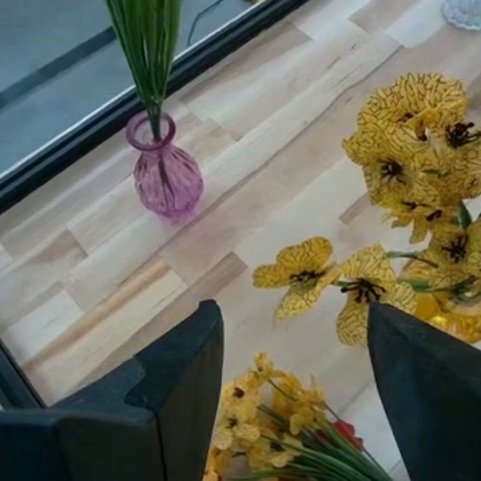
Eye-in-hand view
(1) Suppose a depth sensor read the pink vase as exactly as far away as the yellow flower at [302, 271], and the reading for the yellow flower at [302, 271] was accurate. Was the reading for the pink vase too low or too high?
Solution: Too low
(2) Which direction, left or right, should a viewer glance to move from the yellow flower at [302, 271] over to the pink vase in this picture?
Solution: Left
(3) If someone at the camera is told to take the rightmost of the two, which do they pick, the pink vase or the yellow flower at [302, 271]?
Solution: The yellow flower
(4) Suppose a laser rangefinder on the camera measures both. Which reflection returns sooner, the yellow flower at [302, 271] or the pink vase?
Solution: The yellow flower
